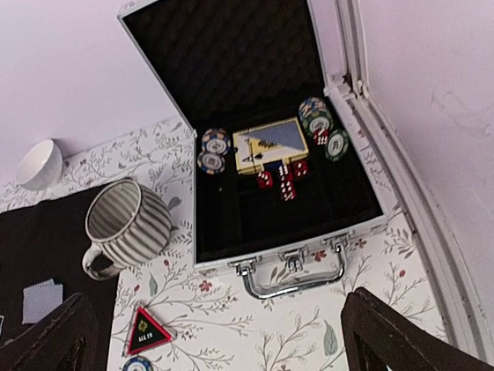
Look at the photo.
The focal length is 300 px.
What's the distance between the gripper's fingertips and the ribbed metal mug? 23.5 cm.
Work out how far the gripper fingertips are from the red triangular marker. 25.2 cm.
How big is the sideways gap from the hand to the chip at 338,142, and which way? Right by 14.6 cm.
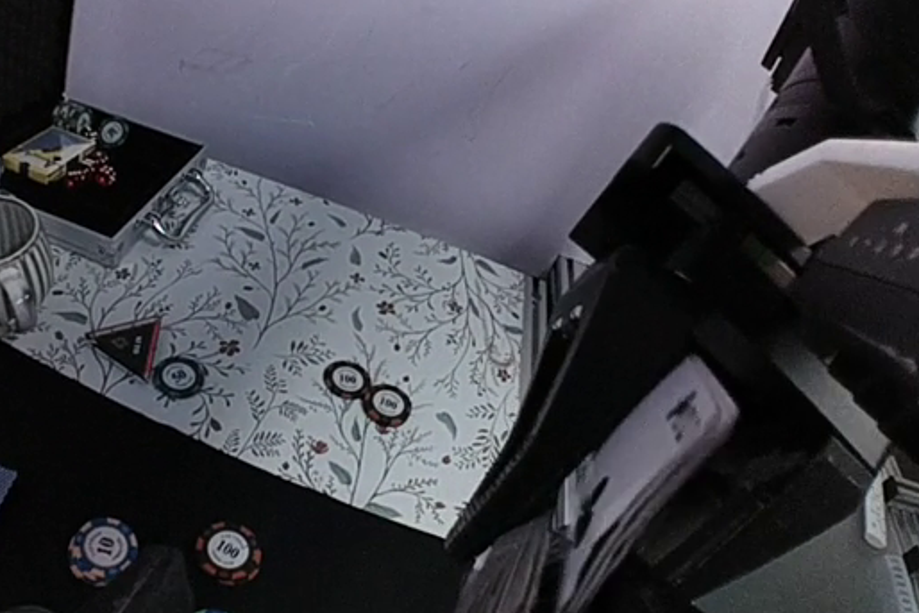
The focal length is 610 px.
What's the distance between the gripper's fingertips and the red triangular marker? 41.5 cm.
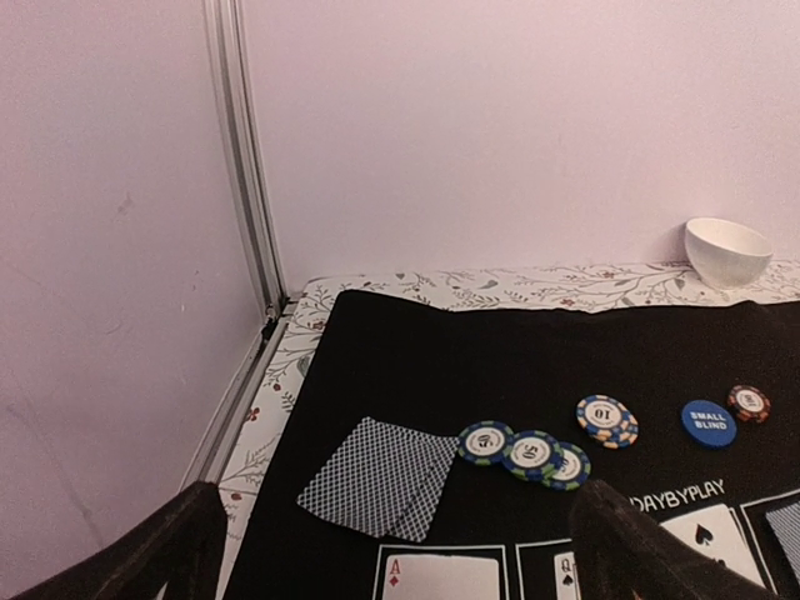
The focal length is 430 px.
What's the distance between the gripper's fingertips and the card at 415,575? 13.9 cm.
